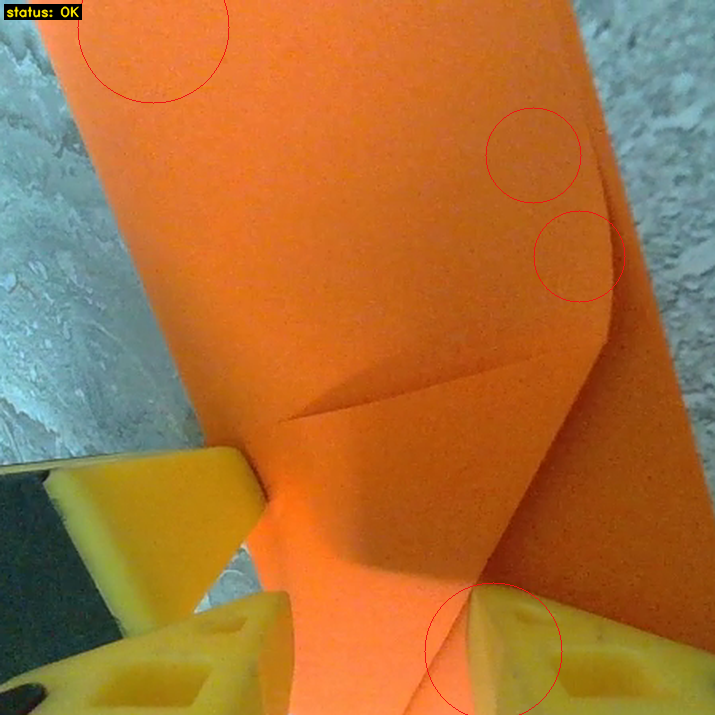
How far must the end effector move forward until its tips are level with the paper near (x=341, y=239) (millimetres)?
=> Roughly 22 millimetres
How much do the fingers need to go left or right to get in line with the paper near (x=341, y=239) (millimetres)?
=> 6 millimetres left
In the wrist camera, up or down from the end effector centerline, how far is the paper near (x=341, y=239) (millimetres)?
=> 52 millimetres up
